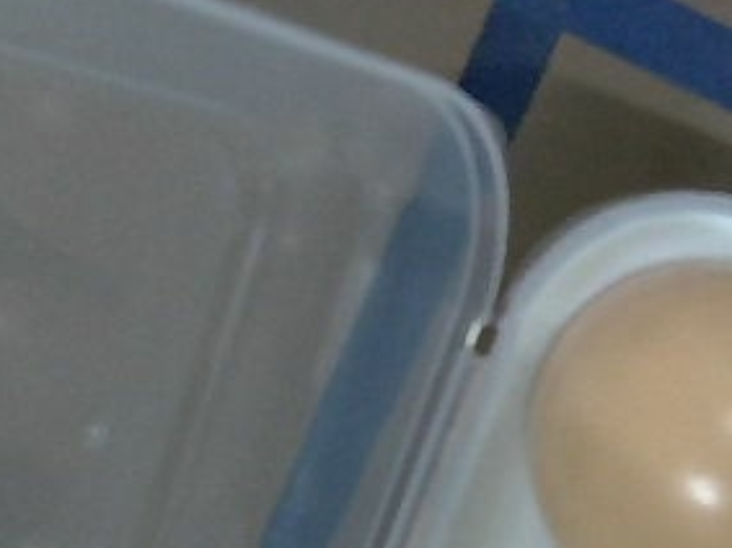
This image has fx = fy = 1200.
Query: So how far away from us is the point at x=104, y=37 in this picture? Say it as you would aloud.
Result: seventeen centimetres
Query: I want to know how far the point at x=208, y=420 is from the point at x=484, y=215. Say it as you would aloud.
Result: five centimetres
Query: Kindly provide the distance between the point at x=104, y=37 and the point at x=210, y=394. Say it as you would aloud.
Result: five centimetres
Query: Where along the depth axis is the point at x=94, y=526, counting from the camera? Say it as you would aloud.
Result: eighteen centimetres
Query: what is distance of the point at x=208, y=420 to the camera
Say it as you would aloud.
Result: seventeen centimetres
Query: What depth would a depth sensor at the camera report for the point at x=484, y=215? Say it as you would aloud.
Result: sixteen centimetres
